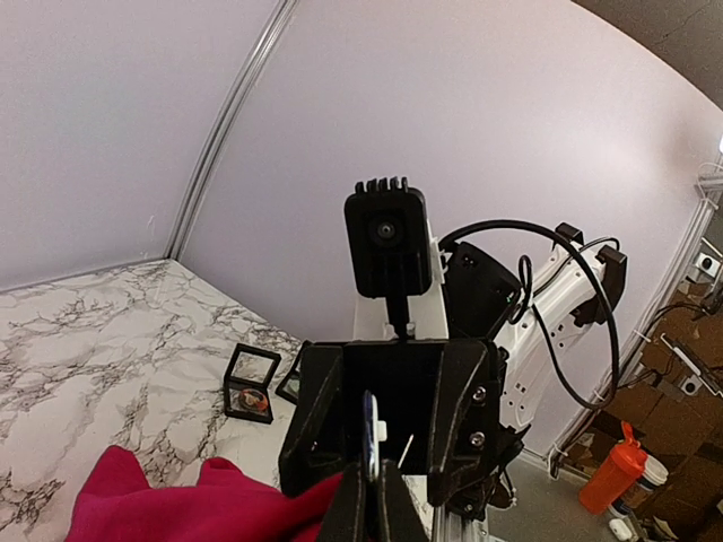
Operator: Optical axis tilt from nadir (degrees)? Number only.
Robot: 77
